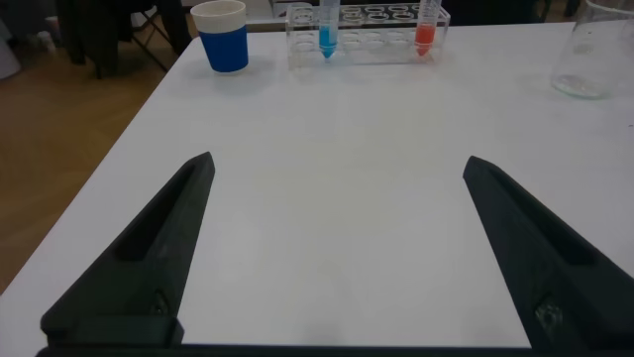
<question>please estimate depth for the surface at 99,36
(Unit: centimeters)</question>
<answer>191.0</answer>
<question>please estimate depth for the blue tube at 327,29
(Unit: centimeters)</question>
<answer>47.4</answer>
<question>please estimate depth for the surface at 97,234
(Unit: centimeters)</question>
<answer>28.2</answer>
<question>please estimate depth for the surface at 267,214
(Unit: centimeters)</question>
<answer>29.2</answer>
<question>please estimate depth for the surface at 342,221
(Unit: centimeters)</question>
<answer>28.4</answer>
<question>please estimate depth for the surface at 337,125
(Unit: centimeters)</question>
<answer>39.1</answer>
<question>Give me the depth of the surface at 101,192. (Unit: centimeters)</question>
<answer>32.0</answer>
